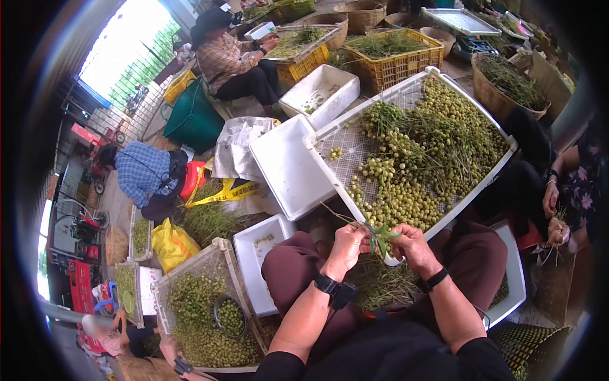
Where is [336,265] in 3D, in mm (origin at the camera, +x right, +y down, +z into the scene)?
(43, 145, 417)

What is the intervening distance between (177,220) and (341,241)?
1.295 metres

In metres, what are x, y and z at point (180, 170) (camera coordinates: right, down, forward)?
(-0.916, -0.206, 1.062)

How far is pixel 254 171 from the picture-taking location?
3.523 feet

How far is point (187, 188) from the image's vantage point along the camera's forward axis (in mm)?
1118

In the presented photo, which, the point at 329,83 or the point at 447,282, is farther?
the point at 329,83

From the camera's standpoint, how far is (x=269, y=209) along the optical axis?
1.108 m

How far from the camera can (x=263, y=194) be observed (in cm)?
116.8

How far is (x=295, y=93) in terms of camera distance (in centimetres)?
114.5

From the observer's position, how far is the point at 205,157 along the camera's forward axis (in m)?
1.527

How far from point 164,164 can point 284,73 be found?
1126mm

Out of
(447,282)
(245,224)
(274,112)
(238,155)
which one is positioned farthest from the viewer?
(274,112)

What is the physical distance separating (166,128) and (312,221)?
1.432 meters

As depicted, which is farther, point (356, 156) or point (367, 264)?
point (367, 264)

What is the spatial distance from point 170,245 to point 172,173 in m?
0.454

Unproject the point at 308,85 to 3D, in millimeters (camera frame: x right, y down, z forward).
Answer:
(-59, -783, 1154)

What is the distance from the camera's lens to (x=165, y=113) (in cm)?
251.0

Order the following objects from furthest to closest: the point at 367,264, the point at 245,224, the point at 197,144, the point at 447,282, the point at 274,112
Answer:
the point at 197,144 > the point at 274,112 > the point at 245,224 > the point at 367,264 > the point at 447,282

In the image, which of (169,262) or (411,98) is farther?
(169,262)

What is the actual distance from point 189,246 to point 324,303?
1.008 meters

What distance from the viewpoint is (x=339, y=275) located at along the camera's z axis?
1.393 ft

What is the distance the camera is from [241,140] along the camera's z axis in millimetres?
978

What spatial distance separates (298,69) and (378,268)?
1423 mm
